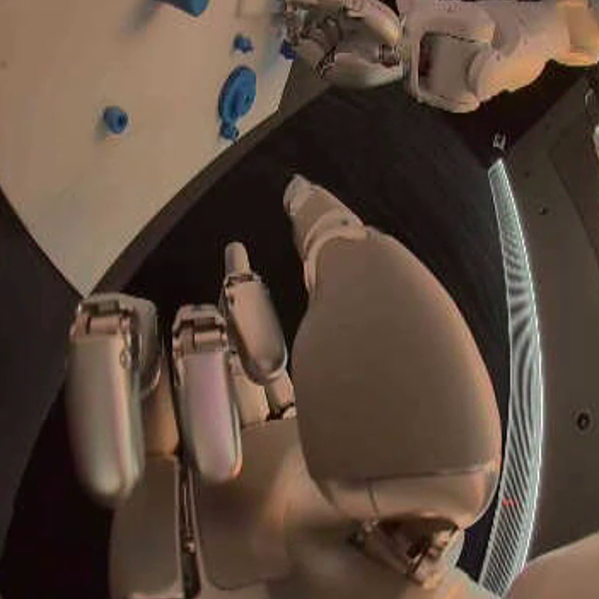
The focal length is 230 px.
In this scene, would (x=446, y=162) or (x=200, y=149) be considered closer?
(x=200, y=149)

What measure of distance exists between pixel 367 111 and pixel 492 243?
117.7cm

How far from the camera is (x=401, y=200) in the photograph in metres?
1.031

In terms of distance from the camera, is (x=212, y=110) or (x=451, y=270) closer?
(x=212, y=110)

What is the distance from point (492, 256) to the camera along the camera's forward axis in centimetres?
125.3

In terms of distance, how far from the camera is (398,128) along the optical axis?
4.088 ft

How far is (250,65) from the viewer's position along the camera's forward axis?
0.725ft

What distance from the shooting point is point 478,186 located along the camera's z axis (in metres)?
1.516

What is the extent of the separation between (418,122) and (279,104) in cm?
161.5

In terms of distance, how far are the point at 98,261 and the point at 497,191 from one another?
2.675 m

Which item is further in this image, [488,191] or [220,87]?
[488,191]

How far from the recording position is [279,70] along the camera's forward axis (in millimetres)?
285

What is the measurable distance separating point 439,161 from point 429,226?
64.0 cm

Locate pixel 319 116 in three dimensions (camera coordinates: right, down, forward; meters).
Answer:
(0.100, -0.727, 1.000)

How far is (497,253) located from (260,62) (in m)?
1.863

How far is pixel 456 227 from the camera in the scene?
115.5 centimetres

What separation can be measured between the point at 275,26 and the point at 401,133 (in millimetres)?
1378

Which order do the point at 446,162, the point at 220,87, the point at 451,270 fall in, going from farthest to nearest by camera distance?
the point at 446,162, the point at 451,270, the point at 220,87

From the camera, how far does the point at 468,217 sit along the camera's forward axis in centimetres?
125.9

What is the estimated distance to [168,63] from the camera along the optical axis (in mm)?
126

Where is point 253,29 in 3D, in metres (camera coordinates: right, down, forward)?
(-0.052, -0.235, 0.179)

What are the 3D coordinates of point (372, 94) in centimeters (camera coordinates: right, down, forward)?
(49.9, -111.3, 127.0)

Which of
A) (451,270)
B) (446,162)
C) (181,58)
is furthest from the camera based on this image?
(446,162)
